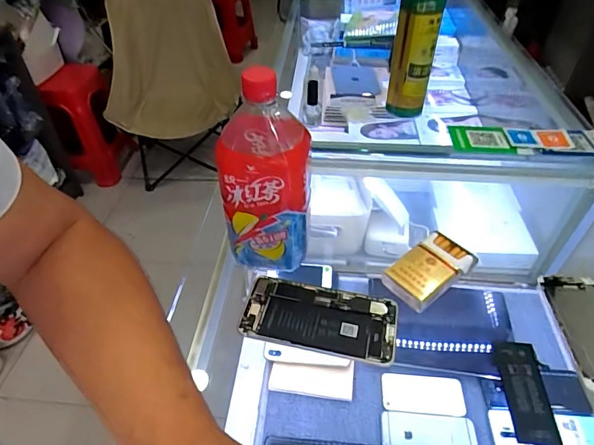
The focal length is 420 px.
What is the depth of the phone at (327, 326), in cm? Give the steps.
Edge pixels: (245, 306), (396, 335)
Actual span across the view ≈ 15.9 cm
Span in pixels = √((396 - 245)² + (335 - 306)²) = 154 px
Distance = focal length · actual span / span in pixels = 420 · 15.9 / 154 = 43.4 cm
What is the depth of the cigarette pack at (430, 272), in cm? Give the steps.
Edge pixels: (396, 295), (458, 244)
Actual span across the view ≈ 8.9 cm
Span in pixels = √((458 - 396)² + (295 - 244)²) = 80 px
Distance = focal length · actual span / span in pixels = 420 · 8.9 / 80 = 46.7 cm
